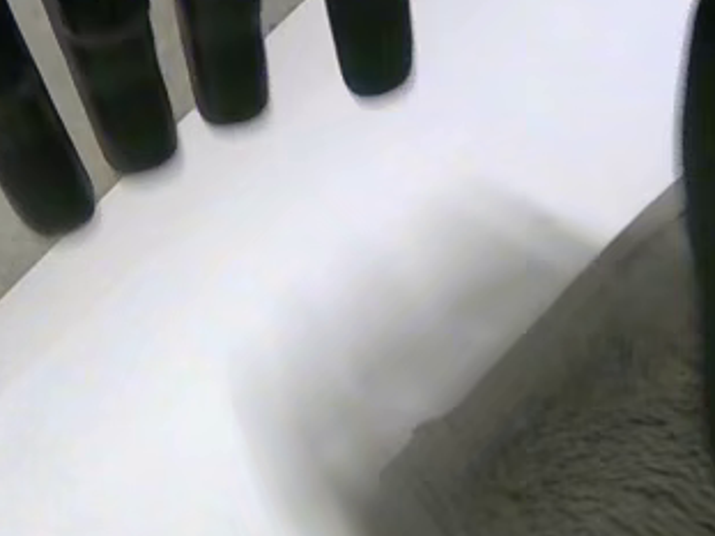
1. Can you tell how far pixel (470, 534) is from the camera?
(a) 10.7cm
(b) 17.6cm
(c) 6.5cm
b
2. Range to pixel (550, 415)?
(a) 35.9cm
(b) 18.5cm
b
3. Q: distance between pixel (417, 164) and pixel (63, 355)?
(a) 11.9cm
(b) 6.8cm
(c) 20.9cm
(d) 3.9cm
c
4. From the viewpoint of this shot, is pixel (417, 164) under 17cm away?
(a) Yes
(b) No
b
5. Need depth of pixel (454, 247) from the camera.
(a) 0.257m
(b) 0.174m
a
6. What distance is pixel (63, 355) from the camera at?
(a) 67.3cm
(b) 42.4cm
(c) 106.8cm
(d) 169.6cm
b
